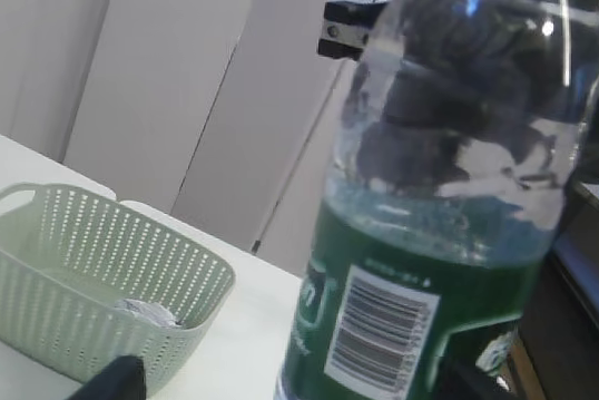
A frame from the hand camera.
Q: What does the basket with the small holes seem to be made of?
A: Plastic
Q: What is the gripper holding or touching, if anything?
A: The gripper doesn't clearly appear to be holding anything.
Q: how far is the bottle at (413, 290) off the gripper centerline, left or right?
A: It's 3 cm right.
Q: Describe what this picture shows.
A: A clear bottle with a green label and a barcode is close to the camera, with a pale green basket on a white surface behind it.
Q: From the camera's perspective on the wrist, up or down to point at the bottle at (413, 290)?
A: Camera frame says up.
